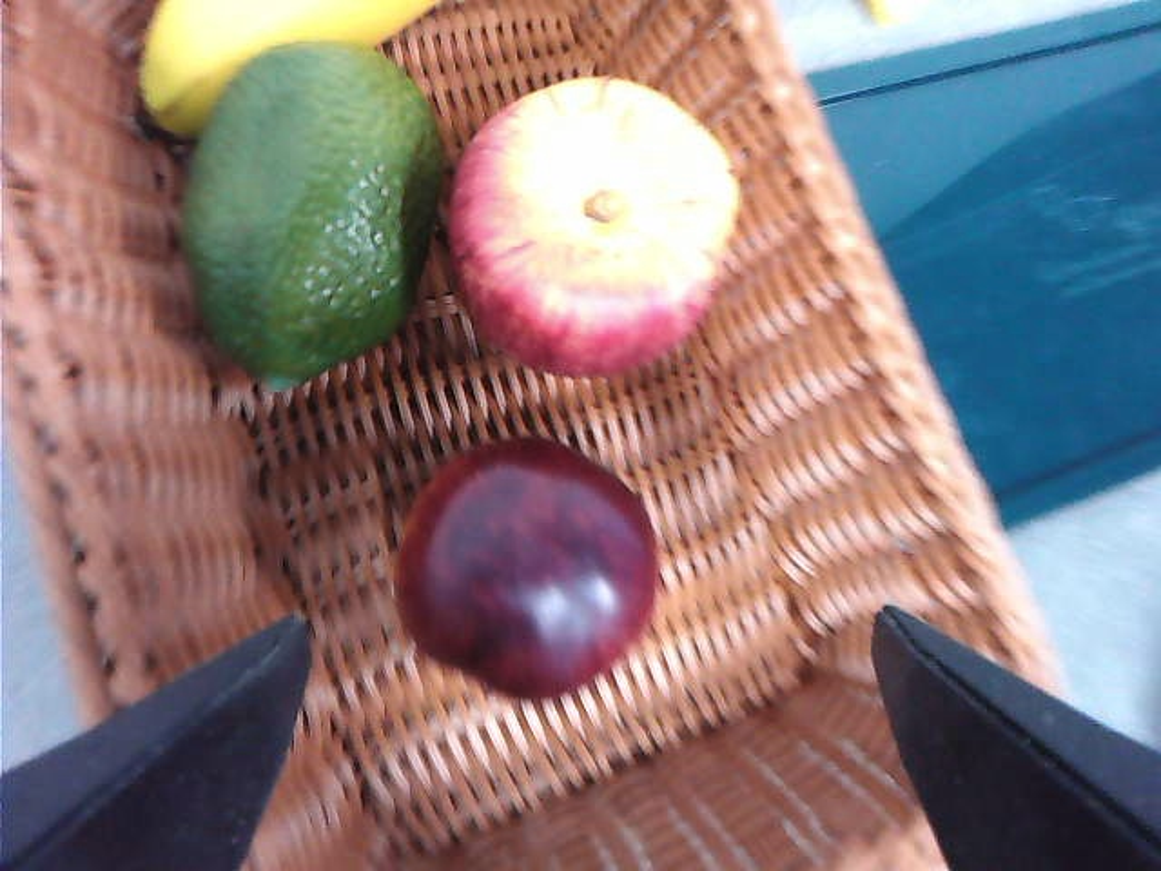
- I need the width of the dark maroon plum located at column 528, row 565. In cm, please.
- That'd be about 5.7 centimeters.
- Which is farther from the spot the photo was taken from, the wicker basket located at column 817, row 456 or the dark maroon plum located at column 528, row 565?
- That would be the wicker basket.
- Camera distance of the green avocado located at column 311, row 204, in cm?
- It's roughly 18.6 centimeters from the lens.
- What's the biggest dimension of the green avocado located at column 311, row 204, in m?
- 0.082 meters end to end.
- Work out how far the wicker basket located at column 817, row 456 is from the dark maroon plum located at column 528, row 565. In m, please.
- Estimated: 0.093 meters.
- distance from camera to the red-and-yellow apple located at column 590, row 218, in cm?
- The red-and-yellow apple located at column 590, row 218 sits about 18.4 centimeters away.
